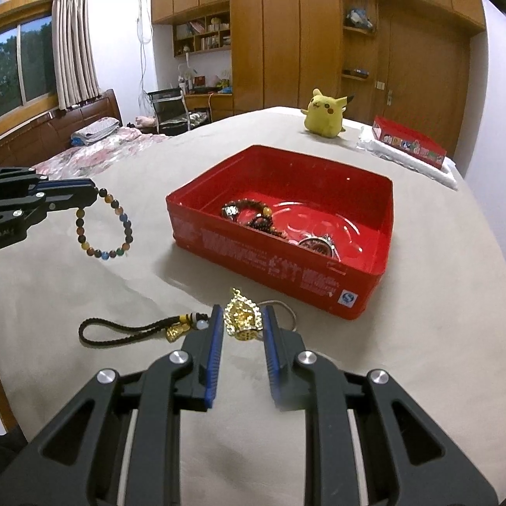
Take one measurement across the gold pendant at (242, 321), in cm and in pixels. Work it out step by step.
Real size ≈ 2.3 cm
Opposite edges: (236, 339), (250, 299)
Apparent size = √((250 − 236)² + (339 − 299)²) = 42 px
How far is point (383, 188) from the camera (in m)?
0.315
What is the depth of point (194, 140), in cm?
64.3
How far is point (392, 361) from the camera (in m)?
0.179
